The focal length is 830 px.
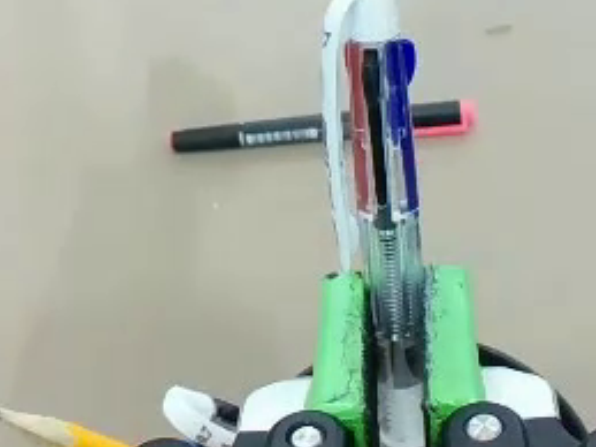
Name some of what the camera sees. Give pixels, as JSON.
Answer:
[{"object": "pencil", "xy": [60, 438]}]

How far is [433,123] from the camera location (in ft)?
1.122

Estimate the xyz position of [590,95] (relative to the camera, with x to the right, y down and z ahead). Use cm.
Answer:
(12.5, -5.4, 34.1)

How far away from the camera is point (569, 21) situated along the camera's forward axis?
1.201 ft

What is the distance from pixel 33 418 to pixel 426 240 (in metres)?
0.166

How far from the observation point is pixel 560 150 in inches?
12.93

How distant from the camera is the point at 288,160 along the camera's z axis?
352 mm

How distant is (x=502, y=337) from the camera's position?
0.290 metres

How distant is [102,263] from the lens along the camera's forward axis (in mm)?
341

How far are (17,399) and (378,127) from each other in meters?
0.242

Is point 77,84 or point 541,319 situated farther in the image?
point 77,84

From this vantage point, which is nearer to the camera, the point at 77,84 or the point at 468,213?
the point at 468,213

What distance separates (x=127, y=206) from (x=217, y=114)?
59mm

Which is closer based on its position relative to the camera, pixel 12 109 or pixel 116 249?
pixel 116 249

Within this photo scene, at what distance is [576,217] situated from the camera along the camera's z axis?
31.0 cm

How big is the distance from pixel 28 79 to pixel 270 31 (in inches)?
5.09

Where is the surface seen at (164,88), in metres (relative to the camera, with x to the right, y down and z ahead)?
(-0.064, -0.063, 0.391)

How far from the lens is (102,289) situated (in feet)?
1.099
